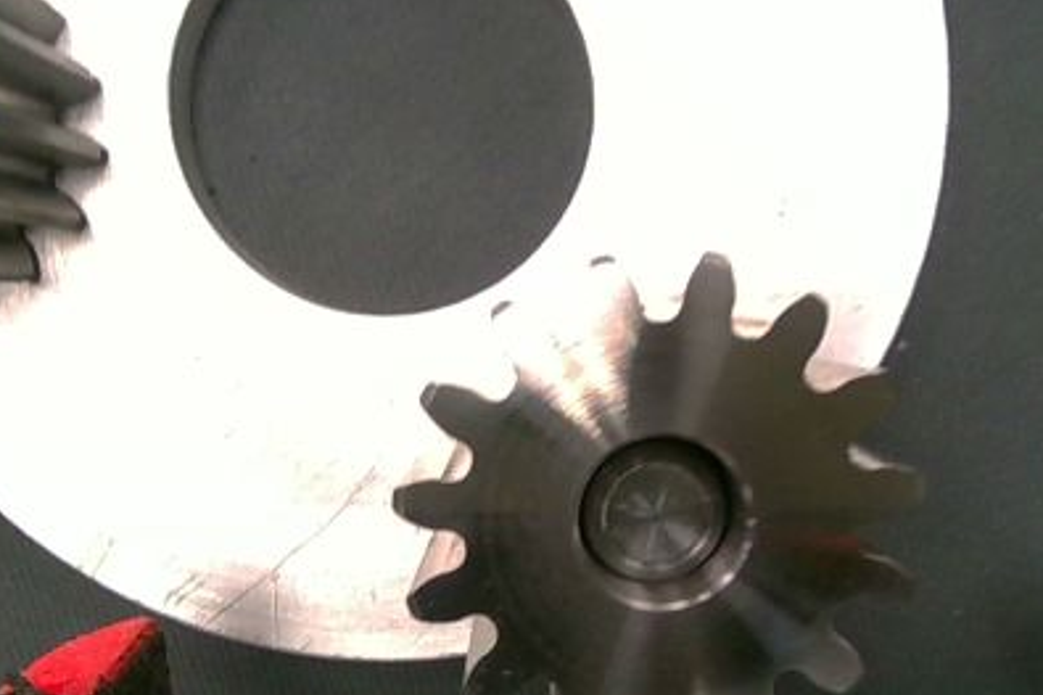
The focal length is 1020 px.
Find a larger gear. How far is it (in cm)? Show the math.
Location: (653, 516)
Endpoints: (502, 311), (785, 673)
Size in pixels = sqrt((785 - 502)^2 + (673 - 311)^2) = 459 px
Physical size: about 4.3 cm
Distance = focal length * physical size / size in pixels = 1020 * 4.3 / 459 = 9.6 cm
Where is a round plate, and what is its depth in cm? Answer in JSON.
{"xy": [196, 432], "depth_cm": 12.4}
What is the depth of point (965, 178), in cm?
13.2
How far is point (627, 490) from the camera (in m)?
0.10
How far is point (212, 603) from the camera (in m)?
0.13
